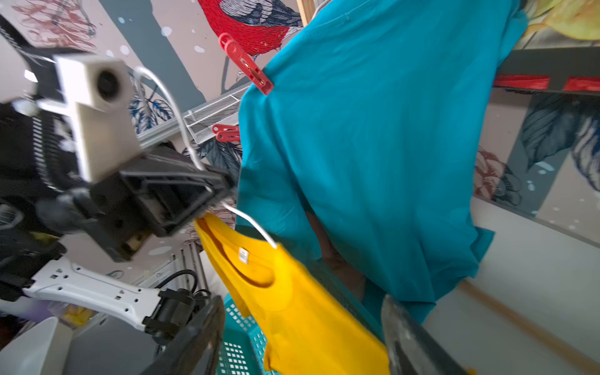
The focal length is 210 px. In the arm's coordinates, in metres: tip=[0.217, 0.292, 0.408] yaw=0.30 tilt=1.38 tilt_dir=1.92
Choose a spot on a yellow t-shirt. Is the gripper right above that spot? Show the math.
Yellow t-shirt: pixel (319, 341)
Where the gripper would land: below the image
Error right in the image ≈ -0.008 m
Error up in the image ≈ 0.015 m
Image right, in the arm's axes = (cos(yaw), sin(yaw)) = (cos(0.30), sin(0.30)) = (0.955, 0.296)
Image up, in the arm's axes = (-sin(yaw), cos(yaw)) = (-0.296, 0.955)
Move = error right * image right + error up * image up = -0.008 * (0.955, 0.296) + 0.015 * (-0.296, 0.955) = (-0.012, 0.012) m
Goal = tip + move = (0.217, 0.292) + (-0.012, 0.012) = (0.205, 0.304) m
Distance to move = sqrt((-0.012)^2 + 0.012^2) = 0.017 m
Lined up (within 0.02 m)? 0.017 < 0.02, so yes
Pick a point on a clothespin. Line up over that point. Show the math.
Clothespin: pixel (230, 46)
Where the gripper would land: below the image
Error right in the image ≈ -0.039 m
Error up in the image ≈ 0.152 m
Image right, in the arm's axes = (cos(yaw), sin(yaw)) = (cos(0.30), sin(0.30)) = (0.955, 0.296)
Image up, in the arm's axes = (-sin(yaw), cos(yaw)) = (-0.296, 0.955)
Move = error right * image right + error up * image up = -0.039 * (0.955, 0.296) + 0.152 * (-0.296, 0.955) = (-0.082, 0.134) m
Goal = tip + move = (0.217, 0.292) + (-0.082, 0.134) = (0.135, 0.426) m
Distance to move = sqrt((-0.082)^2 + 0.134^2) = 0.157 m
Lined up already (within 0.02 m)? 0.157 >= 0.02, so no
